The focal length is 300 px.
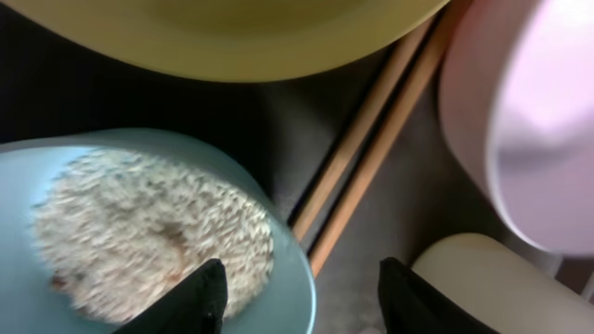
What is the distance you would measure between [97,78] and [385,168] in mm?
118

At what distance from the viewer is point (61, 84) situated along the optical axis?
4.01 inches

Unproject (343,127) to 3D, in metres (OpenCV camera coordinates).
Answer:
(0.018, -0.017, 0.126)

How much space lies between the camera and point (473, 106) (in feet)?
0.302

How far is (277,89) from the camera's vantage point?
115mm

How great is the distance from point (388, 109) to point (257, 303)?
0.334ft

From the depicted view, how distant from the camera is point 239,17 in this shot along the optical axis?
10.0cm

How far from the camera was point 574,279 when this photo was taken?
183 millimetres

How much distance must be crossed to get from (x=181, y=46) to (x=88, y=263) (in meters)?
0.093

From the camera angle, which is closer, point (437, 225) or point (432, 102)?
point (432, 102)

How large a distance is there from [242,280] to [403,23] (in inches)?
4.58

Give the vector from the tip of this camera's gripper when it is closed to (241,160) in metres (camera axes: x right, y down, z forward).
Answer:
(-0.023, -0.036, 0.029)

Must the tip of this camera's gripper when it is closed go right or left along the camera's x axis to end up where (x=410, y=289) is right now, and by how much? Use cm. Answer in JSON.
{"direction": "right", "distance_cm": 2.7}

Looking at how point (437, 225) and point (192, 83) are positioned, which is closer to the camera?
point (192, 83)

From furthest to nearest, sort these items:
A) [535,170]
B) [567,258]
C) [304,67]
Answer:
[567,258], [535,170], [304,67]

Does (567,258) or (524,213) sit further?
(567,258)

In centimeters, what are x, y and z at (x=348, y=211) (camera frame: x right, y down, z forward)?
(2.3, 2.1, 14.0)

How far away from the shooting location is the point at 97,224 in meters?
0.115

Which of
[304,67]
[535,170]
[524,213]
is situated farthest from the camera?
[535,170]

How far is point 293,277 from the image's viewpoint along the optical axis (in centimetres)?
12.1

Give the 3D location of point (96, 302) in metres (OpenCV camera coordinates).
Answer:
(-0.082, 0.055, 0.121)

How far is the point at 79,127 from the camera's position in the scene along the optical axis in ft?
0.356

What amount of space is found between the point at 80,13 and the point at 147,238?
0.079 m

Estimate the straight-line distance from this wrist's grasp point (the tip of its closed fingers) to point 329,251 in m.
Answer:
0.056

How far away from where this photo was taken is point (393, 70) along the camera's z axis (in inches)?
4.60

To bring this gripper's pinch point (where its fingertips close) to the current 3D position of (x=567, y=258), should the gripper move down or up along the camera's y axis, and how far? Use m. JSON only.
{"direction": "down", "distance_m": 0.021}
